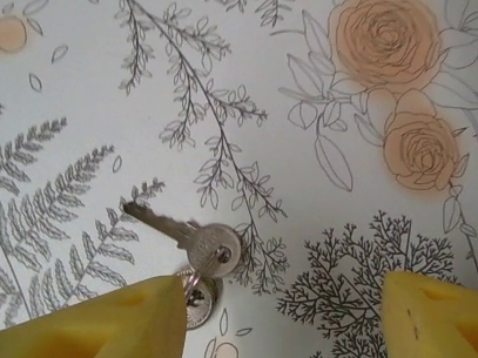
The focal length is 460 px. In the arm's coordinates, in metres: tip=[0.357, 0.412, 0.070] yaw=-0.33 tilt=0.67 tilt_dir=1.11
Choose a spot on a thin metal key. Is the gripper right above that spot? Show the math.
Thin metal key: at (216, 243)
Going straight down, the gripper lands at: (266, 272)
Offset right in the image: about -0.016 m
Offset up in the image: about 0.009 m
Image right, in the arm's axes = (cos(yaw), sin(yaw)) = (cos(-0.33), sin(-0.33)) = (0.946, -0.324)
Image up, in the arm's axes = (-sin(yaw), cos(yaw)) = (0.324, 0.946)
Move = offset right * image right + offset up * image up = -0.016 * (0.946, -0.324) + 0.009 * (0.324, 0.946) = (-0.012, 0.014) m
New position = tip + move = (0.357, 0.412) + (-0.012, 0.014) = (0.345, 0.426) m
Length of the move = sqrt((-0.012)^2 + 0.014^2) = 0.018 m
Lined up (within 0.02 m)? 0.018 < 0.02, so yes
